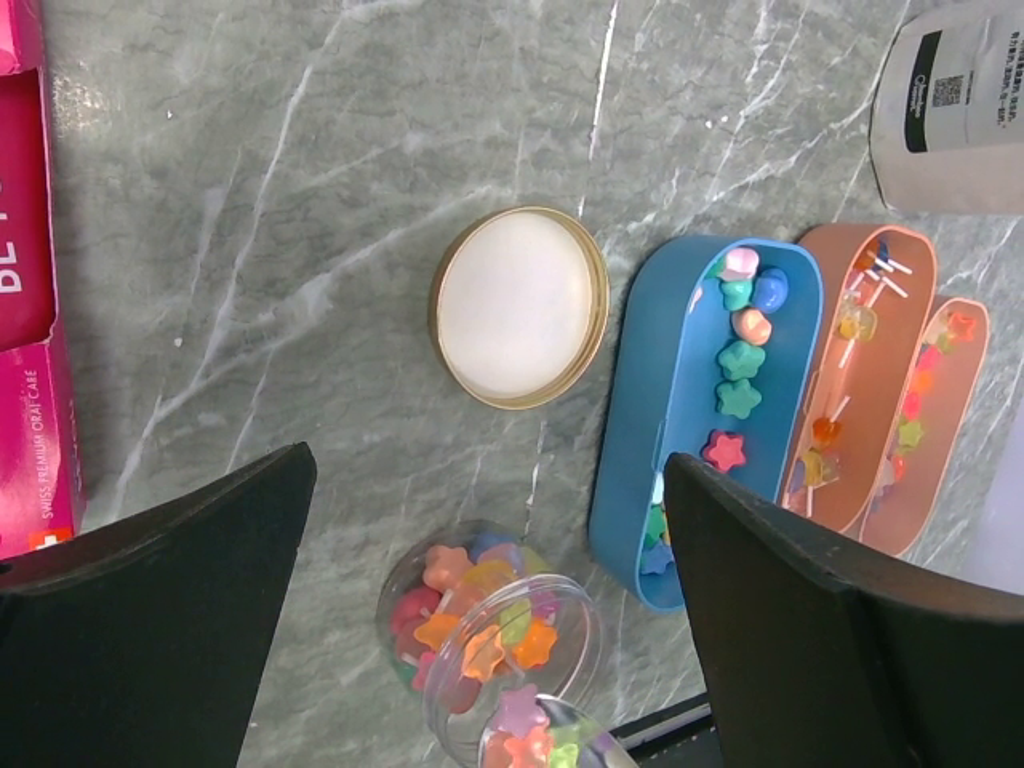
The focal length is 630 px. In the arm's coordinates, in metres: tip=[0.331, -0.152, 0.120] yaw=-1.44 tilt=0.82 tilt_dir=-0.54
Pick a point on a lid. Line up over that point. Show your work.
Lid: at (520, 287)
Where the gripper would land: (336, 368)
Error right in the picture ≈ 0.079 m
Error up in the picture ≈ 0.027 m
Picture right, in the arm's axes = (cos(yaw), sin(yaw)) = (cos(-1.44), sin(-1.44)) = (0.130, -0.991)
Picture up, in the arm's axes = (-sin(yaw), cos(yaw)) = (0.991, 0.130)
Move = error right * picture right + error up * picture up = 0.079 * (0.130, -0.991) + 0.027 * (0.991, 0.130) = (0.037, -0.075) m
Goal = tip + move = (0.331, -0.152) + (0.037, -0.075) = (0.368, -0.227) m
Length of the move = sqrt(0.037^2 + (-0.075)^2) = 0.084 m
Lined up to begin with (within 0.02 m)? 0.084 >= 0.02, so no
